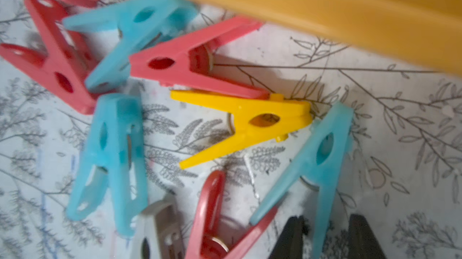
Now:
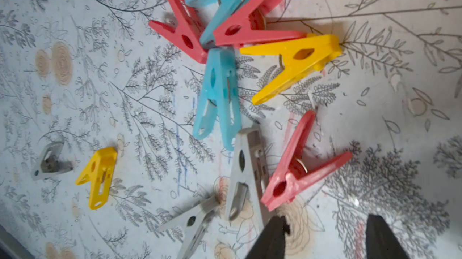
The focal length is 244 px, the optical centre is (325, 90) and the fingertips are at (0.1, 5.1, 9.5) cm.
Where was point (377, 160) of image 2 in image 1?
[329, 240]
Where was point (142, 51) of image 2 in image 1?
out of view
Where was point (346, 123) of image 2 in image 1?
[293, 196]
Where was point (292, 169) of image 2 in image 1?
[208, 253]
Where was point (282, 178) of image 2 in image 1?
out of view
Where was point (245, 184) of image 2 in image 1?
out of view
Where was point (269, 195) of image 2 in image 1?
out of view
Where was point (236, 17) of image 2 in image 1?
[148, 57]
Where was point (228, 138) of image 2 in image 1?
[125, 220]
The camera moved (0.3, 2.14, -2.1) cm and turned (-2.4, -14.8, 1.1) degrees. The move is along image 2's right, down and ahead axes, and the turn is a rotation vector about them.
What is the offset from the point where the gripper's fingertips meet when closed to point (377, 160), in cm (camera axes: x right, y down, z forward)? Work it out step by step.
In image 1: (329, 240)
Lens distortion: small
Corrected for the turn = (329, 240) rotated by (2.4, 14.8, -1.1) degrees = (396, 231)
Parallax in y = 231 - 160 = 71 px
Pixels from centre = 231 - 90 = 141 px
Depth = (focal length * move down - pixels from centre * move ahead) / parallax = (244 * 2.14 - 141 * (-2.1)) / 71 = (522.16 - (-296.1)) / 71 = 818.26 / 71 = 11.5 cm
Right of the camera ≈ 2.5 cm
Down from the camera ≈ 3.1 cm
Offset = (right, down, depth) - fingertips = (2.5, 3.1, 11.5) - (0.1, 5.1, 9.5) = (2.4, -2.0, 2.0) cm
Between the fingers? no
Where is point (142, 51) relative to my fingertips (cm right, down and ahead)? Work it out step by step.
In image 1: out of view, so can't triangulate
Estimated depth ≈ 18.6 cm
Right of the camera ≈ -14.0 cm
Down from the camera ≈ -2.8 cm
Offset = (right, down, depth) - fingertips = (-14.0, -2.8, 18.6) - (0.1, 5.1, 9.5) = (-14.1, -7.9, 9.1) cm
Between the fingers? no
